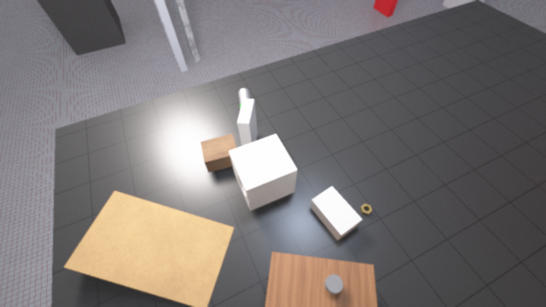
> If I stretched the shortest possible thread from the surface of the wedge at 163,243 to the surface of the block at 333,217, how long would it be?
108 millimetres
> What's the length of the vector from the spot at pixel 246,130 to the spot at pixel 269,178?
83 millimetres
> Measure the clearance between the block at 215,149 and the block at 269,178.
15 millimetres
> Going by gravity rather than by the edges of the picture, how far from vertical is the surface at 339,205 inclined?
90 degrees
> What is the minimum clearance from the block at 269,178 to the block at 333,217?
31 millimetres
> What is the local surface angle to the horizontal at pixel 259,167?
0 degrees
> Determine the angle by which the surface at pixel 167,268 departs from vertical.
78 degrees
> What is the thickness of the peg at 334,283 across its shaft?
16 millimetres
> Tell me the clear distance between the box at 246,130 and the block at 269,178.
19 millimetres
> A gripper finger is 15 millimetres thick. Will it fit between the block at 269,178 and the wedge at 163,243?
yes
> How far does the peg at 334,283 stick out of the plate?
9 millimetres
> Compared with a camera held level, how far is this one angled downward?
55 degrees
